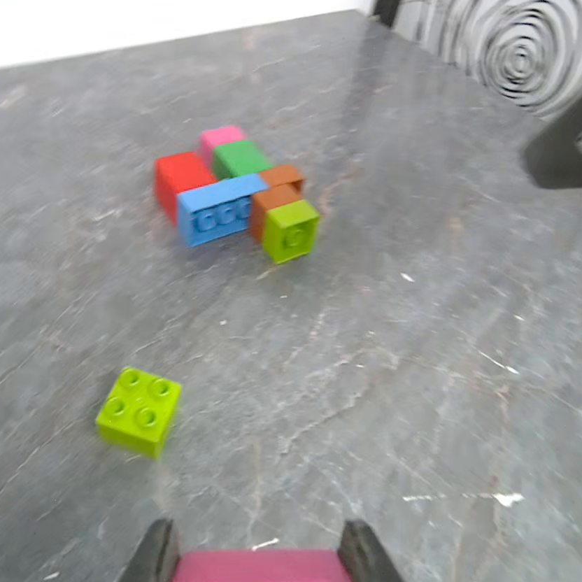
[request] open gripper how much for the lime oblong brick at 294,219?
[reply] roughly 4.2 cm
[request] Determine whether the green brick at 135,417 or the lime oblong brick at 294,219 is closer to the camera.
[reply] the green brick
[request] Would you mind estimating how wide the green brick at 135,417 is?
[reply] roughly 3.3 cm
[request] Any idea how far the green brick at 135,417 is from the lime oblong brick at 294,219?
[reply] roughly 16.1 cm
